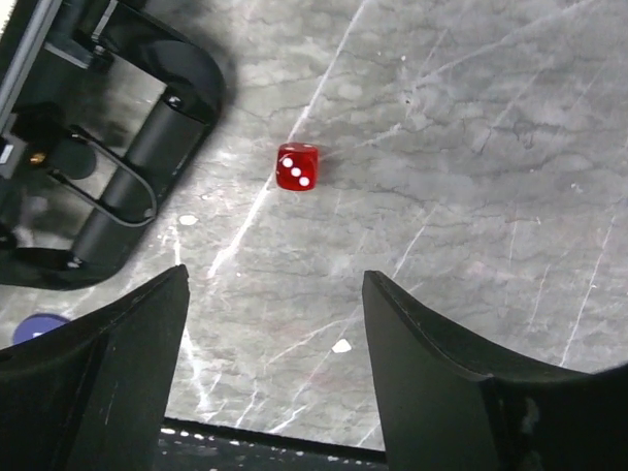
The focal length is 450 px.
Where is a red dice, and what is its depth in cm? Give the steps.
Pixel: (299, 155)
Endpoints: (296, 143), (296, 190)
Span in the image = 190 - 143 = 47 px
Real span ~ 2.0 cm
Depth = focal length * real span / span in the image = 450 * 2.0 / 47 = 19.1 cm
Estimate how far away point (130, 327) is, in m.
0.095
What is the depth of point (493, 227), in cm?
21.1
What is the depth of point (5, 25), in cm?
16.4
